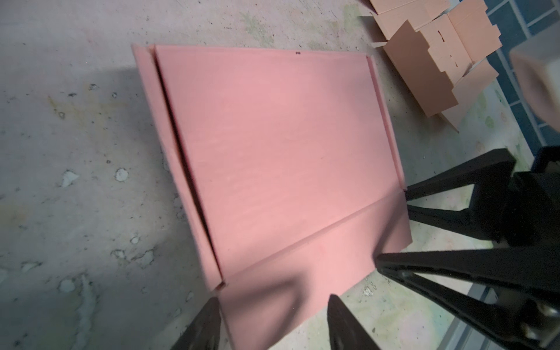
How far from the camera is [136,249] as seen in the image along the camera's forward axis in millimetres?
112

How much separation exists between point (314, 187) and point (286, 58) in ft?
0.248

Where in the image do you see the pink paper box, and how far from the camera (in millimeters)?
[302,197], 113 millimeters

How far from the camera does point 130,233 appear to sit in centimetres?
11.2

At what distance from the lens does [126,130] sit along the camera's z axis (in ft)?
0.397

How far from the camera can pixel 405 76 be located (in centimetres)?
23.5

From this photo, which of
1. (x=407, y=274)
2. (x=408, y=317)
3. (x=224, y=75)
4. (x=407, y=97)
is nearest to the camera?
(x=224, y=75)

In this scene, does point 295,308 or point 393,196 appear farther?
point 393,196

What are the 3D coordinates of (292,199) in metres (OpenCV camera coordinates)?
(0.011, 0.004, 0.110)

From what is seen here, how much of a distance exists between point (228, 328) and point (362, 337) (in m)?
0.057

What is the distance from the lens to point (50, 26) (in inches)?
4.58

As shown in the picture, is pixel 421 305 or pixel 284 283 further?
pixel 421 305

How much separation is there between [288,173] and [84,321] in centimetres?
12.5

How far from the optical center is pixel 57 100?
0.111m

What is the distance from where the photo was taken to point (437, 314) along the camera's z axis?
7.91 inches

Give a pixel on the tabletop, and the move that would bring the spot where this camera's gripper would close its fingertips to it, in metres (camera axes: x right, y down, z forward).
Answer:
(76, 152), offset (-0.109, -0.072, 0.016)

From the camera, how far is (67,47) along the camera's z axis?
118 mm

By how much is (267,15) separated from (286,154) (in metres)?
0.156

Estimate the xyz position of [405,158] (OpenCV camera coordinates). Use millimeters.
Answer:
(155, -36, 228)
